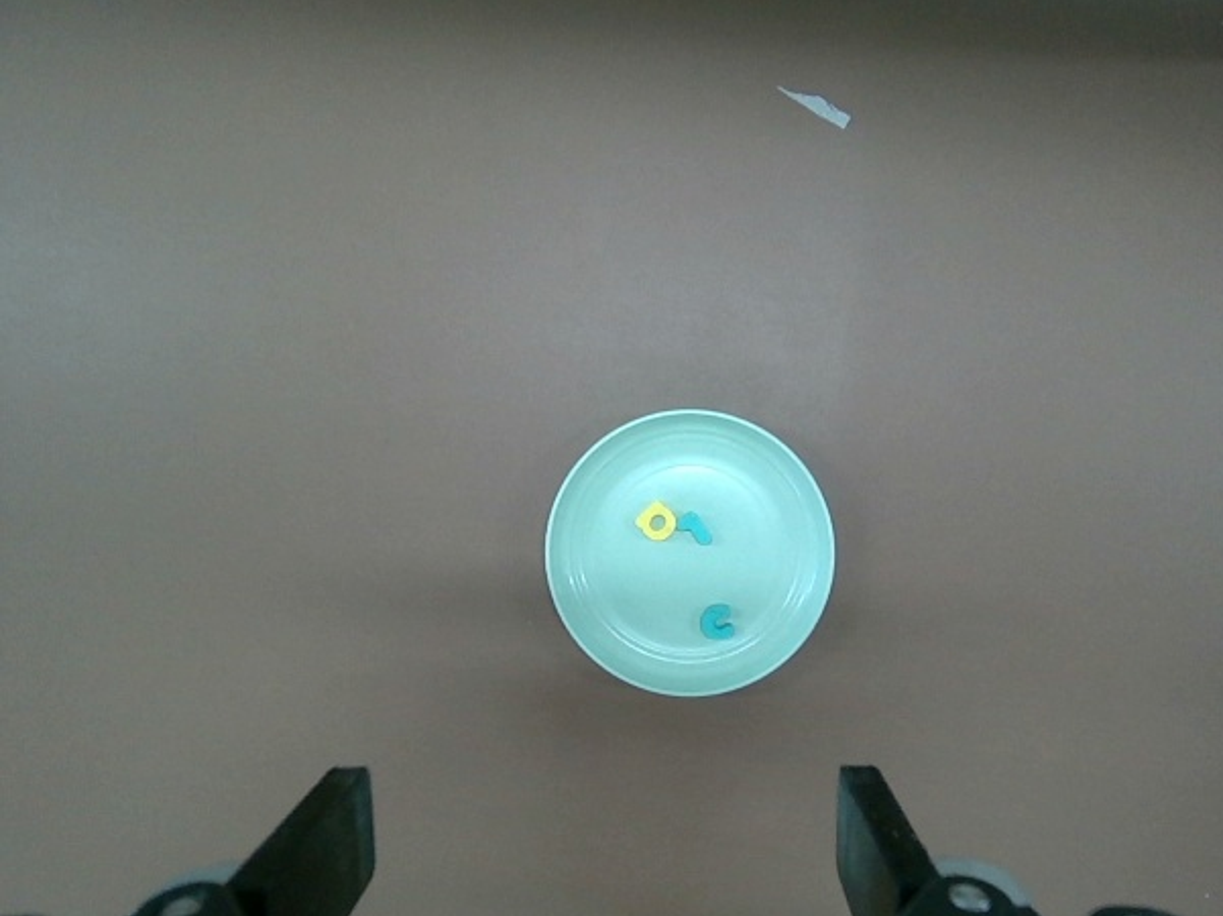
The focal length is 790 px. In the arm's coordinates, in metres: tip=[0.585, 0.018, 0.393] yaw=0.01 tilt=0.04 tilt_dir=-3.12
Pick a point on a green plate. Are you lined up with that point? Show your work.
Green plate: pixel (688, 528)
Where the gripper would land: (664, 524)
Gap right in the image ≈ 0.018 m
Gap up in the image ≈ -0.003 m
Image right, in the arm's axes = (cos(yaw), sin(yaw)) = (cos(0.01), sin(0.01)) = (1.000, 0.010)
Image up, in the arm's axes = (-sin(yaw), cos(yaw)) = (-0.010, 1.000)
Move = gap right * image right + gap up * image up = 0.018 * (1.000, 0.010) + (-0.003) * (-0.010, 1.000) = (0.018, -0.003) m
Target = tip + move = (0.585, 0.018) + (0.018, -0.003) = (0.603, 0.015) m
Distance to move = sqrt(0.018^2 + (-0.003)^2) = 0.018 m
Lined up (within 0.02 m)? 0.018 < 0.02, so yes
